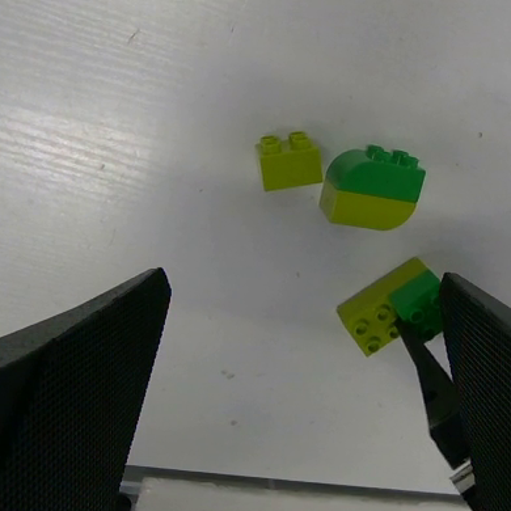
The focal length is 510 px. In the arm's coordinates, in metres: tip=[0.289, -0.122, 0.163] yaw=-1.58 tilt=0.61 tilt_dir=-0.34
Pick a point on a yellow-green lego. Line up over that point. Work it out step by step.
Yellow-green lego: at (290, 163)
Going straight down, the gripper lands at: (260, 179)
Error right in the image: about 0.016 m
Error up in the image: about 0.008 m
Image right, in the arm's axes = (cos(yaw), sin(yaw)) = (cos(-1.58), sin(-1.58)) = (-0.009, -1.000)
Image up, in the arm's axes = (-sin(yaw), cos(yaw)) = (1.000, -0.009)
Move = error right * image right + error up * image up = 0.016 * (-0.009, -1.000) + 0.008 * (1.000, -0.009) = (0.008, -0.016) m
Target = tip + move = (0.289, -0.122) + (0.008, -0.016) = (0.297, -0.138) m
Distance to move = sqrt(0.008^2 + (-0.016)^2) = 0.018 m
Already lined up (within 0.02 m)? 0.018 < 0.02, so yes
